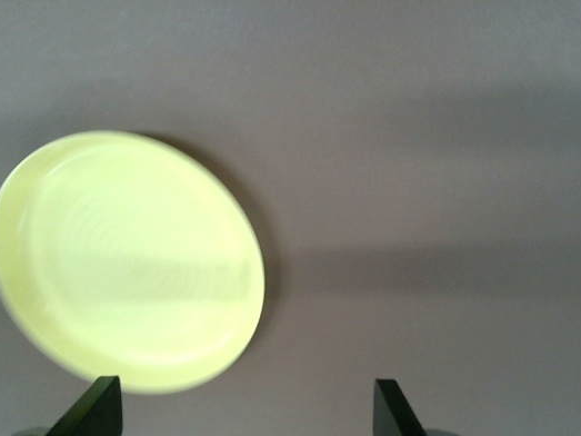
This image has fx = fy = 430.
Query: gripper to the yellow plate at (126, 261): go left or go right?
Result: Left
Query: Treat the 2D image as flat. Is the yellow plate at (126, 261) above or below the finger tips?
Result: Above
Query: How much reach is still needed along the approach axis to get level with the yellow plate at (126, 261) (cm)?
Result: 13.2cm
